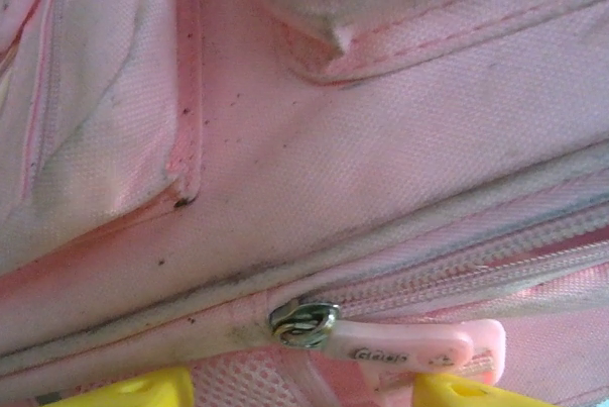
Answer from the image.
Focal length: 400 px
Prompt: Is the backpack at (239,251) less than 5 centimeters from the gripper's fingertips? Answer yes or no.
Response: Yes.

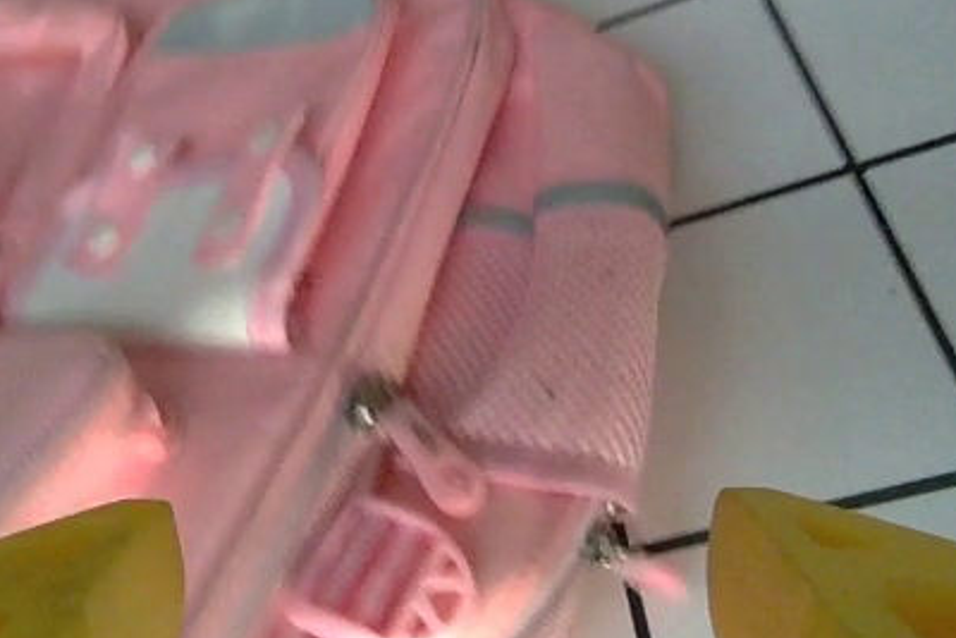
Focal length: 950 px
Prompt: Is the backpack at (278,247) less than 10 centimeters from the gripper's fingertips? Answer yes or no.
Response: No.

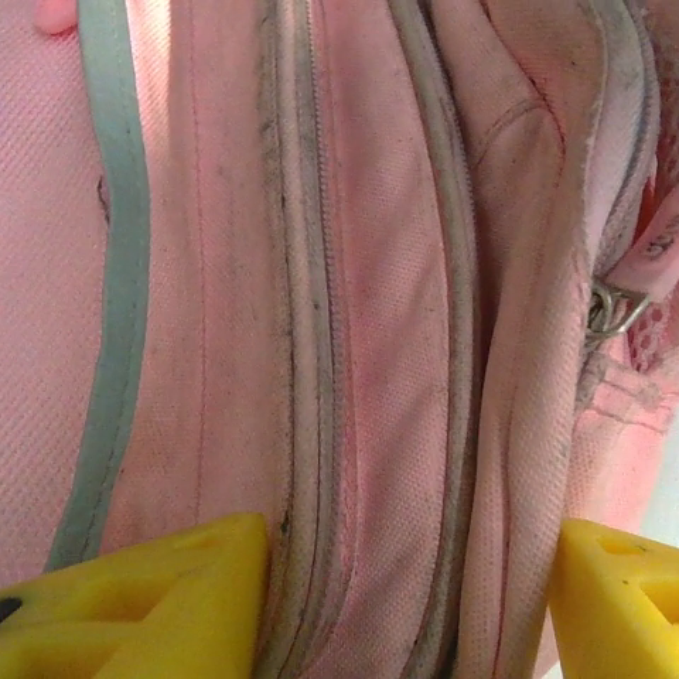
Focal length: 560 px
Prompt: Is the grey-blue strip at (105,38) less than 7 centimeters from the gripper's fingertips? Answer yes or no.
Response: No.

